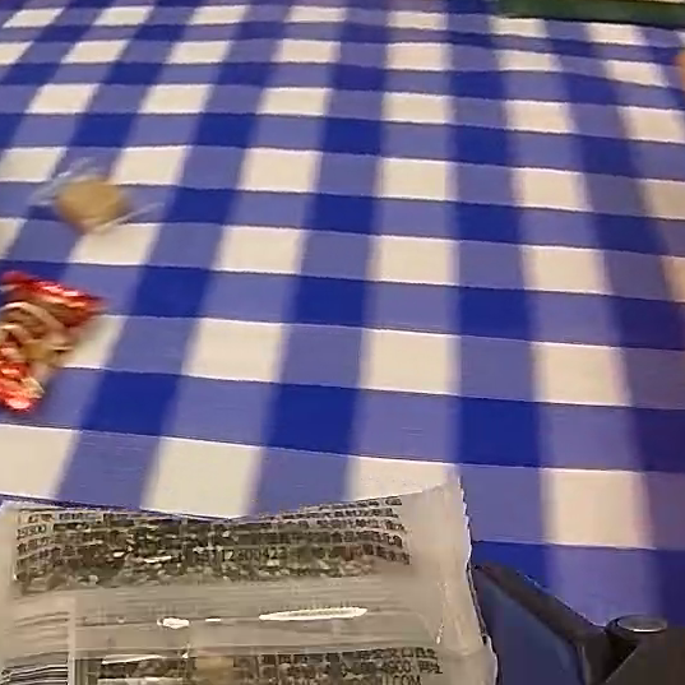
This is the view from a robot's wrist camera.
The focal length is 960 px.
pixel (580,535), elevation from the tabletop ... 0.0 cm
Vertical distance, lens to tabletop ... 20.8 cm
